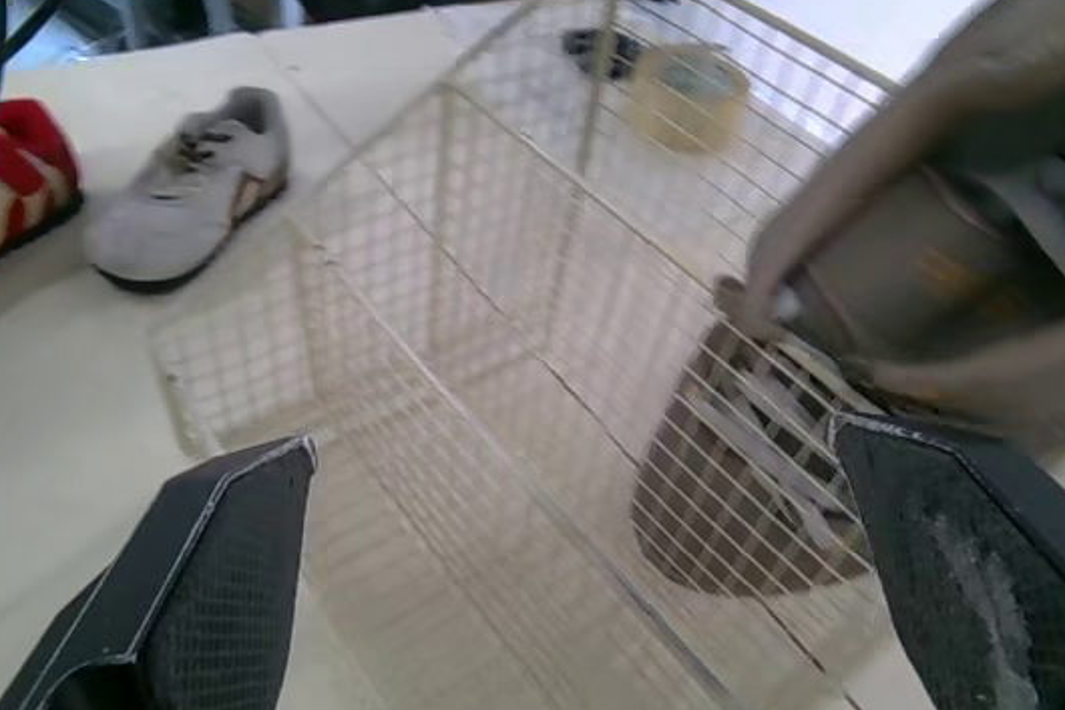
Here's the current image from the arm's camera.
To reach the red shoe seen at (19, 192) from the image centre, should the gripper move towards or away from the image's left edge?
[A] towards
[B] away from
A

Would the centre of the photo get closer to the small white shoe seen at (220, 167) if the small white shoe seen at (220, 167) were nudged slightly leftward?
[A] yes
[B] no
B

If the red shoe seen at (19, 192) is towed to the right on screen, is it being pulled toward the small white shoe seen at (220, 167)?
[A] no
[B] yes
B

